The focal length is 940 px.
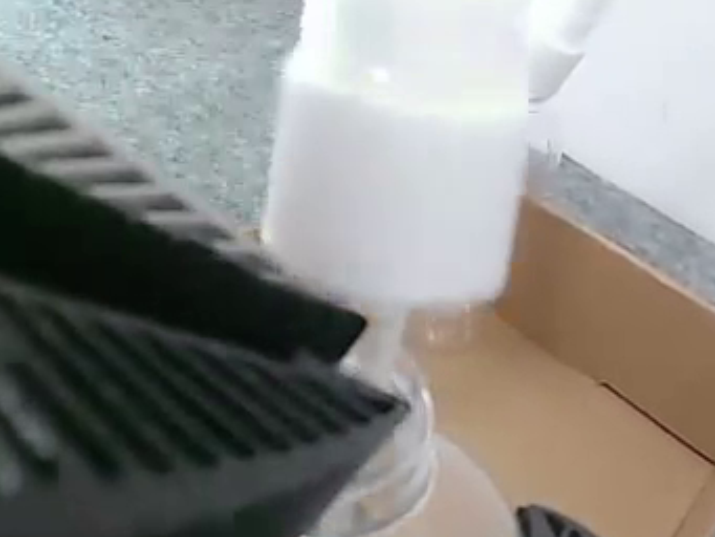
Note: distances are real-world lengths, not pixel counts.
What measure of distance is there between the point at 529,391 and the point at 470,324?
0.122ft

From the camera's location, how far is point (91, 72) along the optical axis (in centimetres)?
44.5

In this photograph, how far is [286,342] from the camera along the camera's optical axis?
8.3cm

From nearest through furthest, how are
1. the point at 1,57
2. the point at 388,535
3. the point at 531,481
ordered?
the point at 388,535 → the point at 531,481 → the point at 1,57

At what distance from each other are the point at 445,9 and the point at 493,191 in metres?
0.016

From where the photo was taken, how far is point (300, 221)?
8.9 cm

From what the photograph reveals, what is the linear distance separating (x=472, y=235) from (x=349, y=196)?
0.012 metres

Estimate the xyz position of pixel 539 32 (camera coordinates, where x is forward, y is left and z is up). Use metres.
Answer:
(0.284, -0.054, 0.069)

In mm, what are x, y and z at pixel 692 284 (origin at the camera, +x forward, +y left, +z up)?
(446, -157, -8)

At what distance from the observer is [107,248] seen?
69mm

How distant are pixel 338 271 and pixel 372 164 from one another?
0.035 feet

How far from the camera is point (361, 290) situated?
3.43 inches

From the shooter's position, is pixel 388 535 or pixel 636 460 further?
pixel 636 460

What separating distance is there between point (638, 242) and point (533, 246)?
0.409ft

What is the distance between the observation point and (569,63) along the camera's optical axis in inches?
11.33

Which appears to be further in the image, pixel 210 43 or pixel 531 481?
pixel 210 43

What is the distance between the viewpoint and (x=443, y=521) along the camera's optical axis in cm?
10.8

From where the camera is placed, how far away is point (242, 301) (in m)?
0.077

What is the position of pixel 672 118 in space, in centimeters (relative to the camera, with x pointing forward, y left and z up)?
(47.0, -15.3, 7.3)

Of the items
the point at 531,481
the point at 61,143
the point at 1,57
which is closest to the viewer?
the point at 61,143

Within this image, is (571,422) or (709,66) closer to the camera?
(571,422)

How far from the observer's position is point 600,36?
474 millimetres

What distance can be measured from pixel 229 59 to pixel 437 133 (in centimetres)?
41.9
